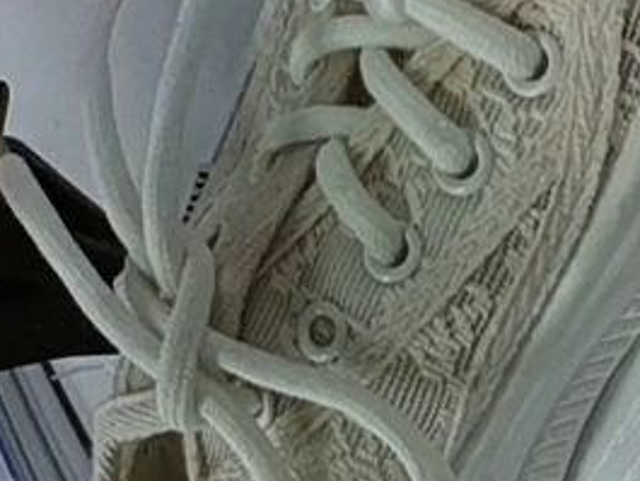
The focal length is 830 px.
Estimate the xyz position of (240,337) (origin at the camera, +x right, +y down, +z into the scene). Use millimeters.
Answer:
(-12, 14, 124)

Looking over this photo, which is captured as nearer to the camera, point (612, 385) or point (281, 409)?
point (281, 409)

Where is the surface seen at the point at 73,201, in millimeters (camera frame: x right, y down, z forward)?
(-67, -10, 219)

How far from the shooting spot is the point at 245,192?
12.9 centimetres

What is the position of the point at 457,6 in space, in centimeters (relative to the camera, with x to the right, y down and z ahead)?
(1.7, -3.0, 10.4)

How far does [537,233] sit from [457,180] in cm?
1.3

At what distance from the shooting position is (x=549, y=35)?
0.100 meters

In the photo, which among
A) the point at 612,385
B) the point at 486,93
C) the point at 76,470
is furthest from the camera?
the point at 76,470

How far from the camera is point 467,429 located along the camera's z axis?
4.55 inches

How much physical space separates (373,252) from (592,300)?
3.1 cm

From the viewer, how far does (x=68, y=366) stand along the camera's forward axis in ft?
1.177

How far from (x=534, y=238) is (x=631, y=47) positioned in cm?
2.7

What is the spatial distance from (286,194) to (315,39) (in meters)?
0.024

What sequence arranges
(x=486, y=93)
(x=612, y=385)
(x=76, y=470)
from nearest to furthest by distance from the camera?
1. (x=486, y=93)
2. (x=612, y=385)
3. (x=76, y=470)

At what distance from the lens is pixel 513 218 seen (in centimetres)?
10.4

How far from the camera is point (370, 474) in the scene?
0.394 feet

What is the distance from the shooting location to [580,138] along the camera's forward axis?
9.9 cm

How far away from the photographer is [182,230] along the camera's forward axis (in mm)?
133

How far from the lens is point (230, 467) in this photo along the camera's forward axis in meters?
0.124

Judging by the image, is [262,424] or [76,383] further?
[76,383]

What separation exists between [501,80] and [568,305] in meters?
0.032
